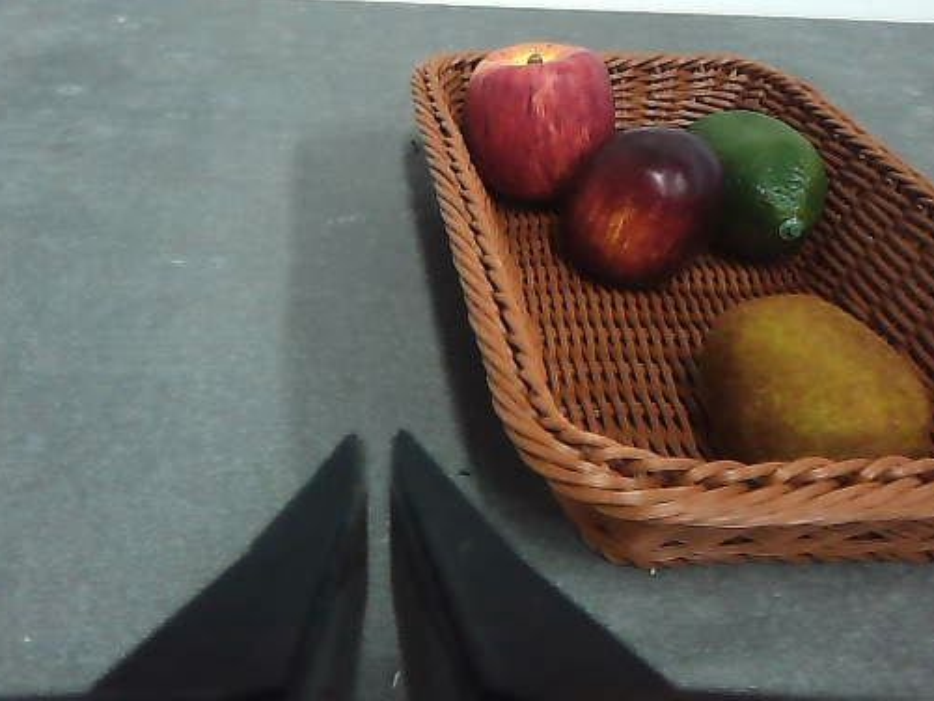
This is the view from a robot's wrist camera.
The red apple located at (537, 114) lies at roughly 14 inches from the camera.
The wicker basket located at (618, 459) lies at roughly 8 inches from the camera.
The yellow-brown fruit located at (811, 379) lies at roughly 10 inches from the camera.
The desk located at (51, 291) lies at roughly 13 inches from the camera.
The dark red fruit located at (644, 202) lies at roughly 13 inches from the camera.
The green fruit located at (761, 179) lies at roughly 14 inches from the camera.
